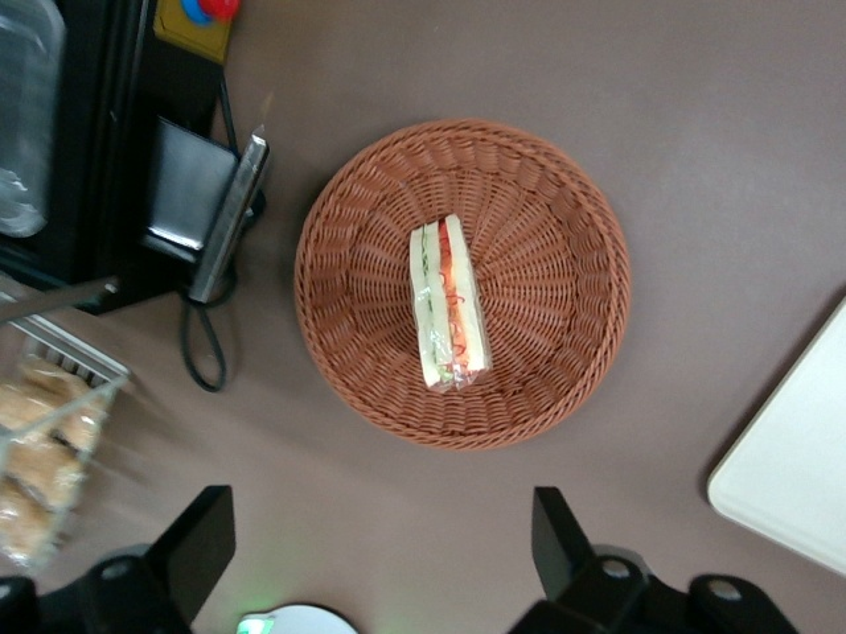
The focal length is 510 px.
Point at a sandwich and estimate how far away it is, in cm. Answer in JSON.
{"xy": [448, 301], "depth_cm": 41.1}
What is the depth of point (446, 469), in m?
0.554
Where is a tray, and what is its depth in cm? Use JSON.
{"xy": [793, 476], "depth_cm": 49.4}
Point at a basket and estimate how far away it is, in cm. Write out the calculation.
Position in the image: (554, 264)
Opposite edges: (294, 284), (629, 284)
Size in pixels = 629 − 294 = 335 px
True size ≈ 29.1 cm
Distance from the camera = focal length × true size / size in pixels = 510 × 29.1 / 335 = 44.3 cm
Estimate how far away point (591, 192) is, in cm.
40.8
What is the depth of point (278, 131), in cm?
48.6
